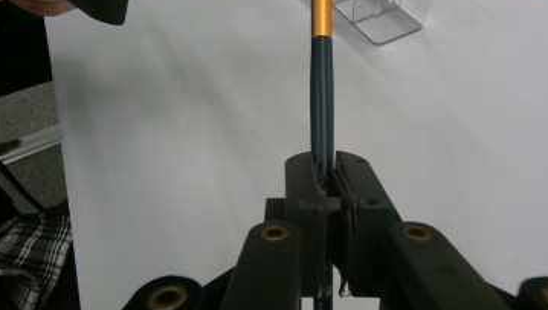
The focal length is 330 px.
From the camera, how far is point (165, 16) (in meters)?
0.379

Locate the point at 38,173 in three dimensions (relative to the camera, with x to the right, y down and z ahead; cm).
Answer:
(-84.5, 6.7, 123.5)

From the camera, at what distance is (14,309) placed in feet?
0.810

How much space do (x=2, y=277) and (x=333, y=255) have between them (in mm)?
286

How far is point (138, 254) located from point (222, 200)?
6.4 cm

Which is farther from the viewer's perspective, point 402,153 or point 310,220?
point 402,153

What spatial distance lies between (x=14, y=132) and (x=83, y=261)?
1.458 m

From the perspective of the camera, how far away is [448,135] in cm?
25.1

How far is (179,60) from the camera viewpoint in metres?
0.334

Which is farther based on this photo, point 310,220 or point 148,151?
point 148,151

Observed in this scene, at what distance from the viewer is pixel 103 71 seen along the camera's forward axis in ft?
1.096

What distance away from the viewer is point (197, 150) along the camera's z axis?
0.877 feet

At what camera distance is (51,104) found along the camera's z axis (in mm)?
1435

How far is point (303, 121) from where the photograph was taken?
27.4cm

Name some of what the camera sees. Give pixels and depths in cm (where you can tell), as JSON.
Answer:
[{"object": "brush", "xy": [321, 98], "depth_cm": 9.1}, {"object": "white table", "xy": [464, 113], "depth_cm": 26.2}, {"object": "clear plastic organiser", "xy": [385, 9]}]

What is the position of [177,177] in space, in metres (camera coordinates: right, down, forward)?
(-0.072, 0.017, 0.254)

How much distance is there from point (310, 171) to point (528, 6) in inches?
15.21

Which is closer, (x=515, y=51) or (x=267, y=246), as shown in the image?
(x=267, y=246)
